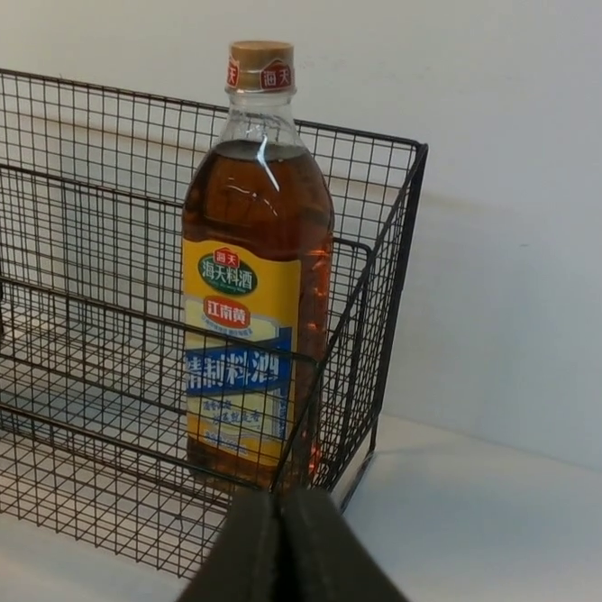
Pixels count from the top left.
<question>how wide the tan cap at pixel (260,66) is? (in centimeters) Reply in plain English.</question>
<answer>3.3cm wide.</answer>
<question>Which is nearer to the camera, would you say: the tan cap at pixel (260,66) or the rack at pixel (64,219)? Reply in plain English.</question>
<answer>The tan cap is nearer the lens.</answer>
<question>distance the tan cap at pixel (260,66) and the rack at pixel (64,219)
(in centimeters) Reply in plain English.</question>
<answer>Roughly 34.9cm in a straight line.</answer>
